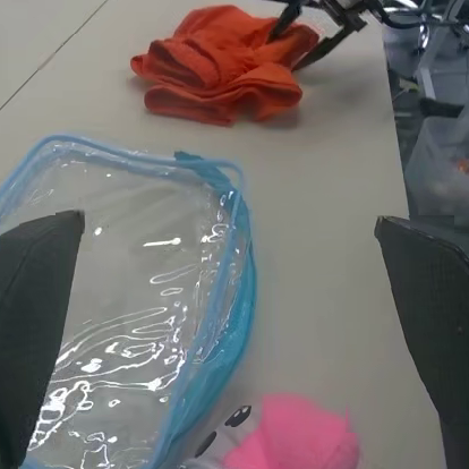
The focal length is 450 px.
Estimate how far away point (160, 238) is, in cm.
32.9
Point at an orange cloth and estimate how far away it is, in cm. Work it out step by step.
Pixel: (216, 71)
Edges: (148, 51), (294, 78)
Size in the image = √((294 - 148)² + (78 - 51)²) = 148 px
Physical size ≈ 15.6 cm
Depth = focal length · physical size / size in the image = 450 · 15.6 / 148 = 47.4 cm
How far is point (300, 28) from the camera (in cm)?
49.5
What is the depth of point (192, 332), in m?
0.27
